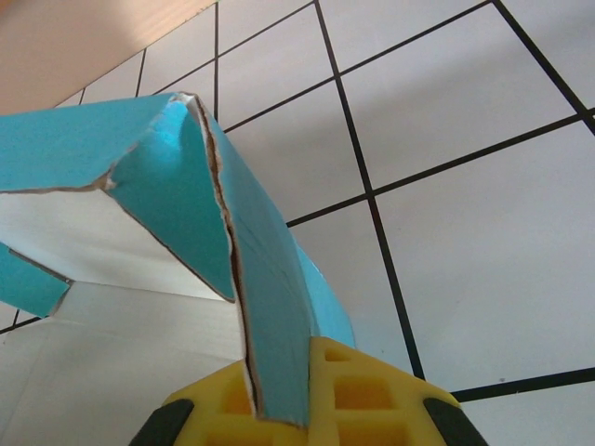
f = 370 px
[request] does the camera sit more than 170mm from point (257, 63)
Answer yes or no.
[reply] Yes
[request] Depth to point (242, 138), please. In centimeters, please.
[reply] I'd estimate 26.3cm.
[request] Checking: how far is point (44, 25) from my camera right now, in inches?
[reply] Looks like 15.1in.
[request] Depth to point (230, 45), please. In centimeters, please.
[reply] I'd say 33.0cm.
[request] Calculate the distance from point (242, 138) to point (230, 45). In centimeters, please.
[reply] Somewhere around 12.3cm.
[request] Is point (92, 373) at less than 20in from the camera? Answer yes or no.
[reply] Yes
